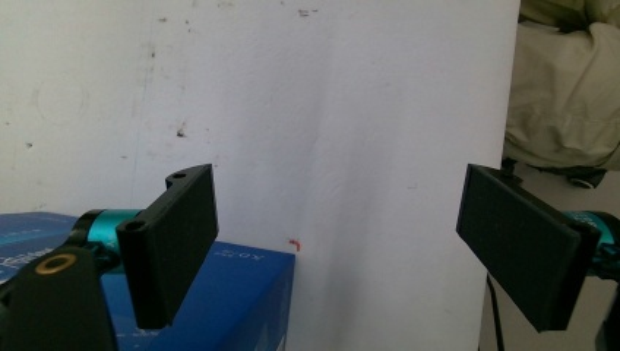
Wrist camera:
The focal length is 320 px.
How far is the point at [452, 204] from where the picture was taken in meters? Answer: 0.239
Camera-to-point at [363, 168] range in meters? Answer: 0.250
Find the distance between the point at [360, 168] and the camera. In meters, please. Answer: 0.250
Depth check: is the point at [506, 281] in front of the point at [82, 206] from the camera's point of view? Return a boolean. Answer: True
The point at [212, 250] — depth in meters? Answer: 0.238
Give me the range from the camera to the point at [413, 182]. In meters, please. Answer: 0.244
How far is the point at [452, 204] away from the point at [363, 168] in meters? Answer: 0.072
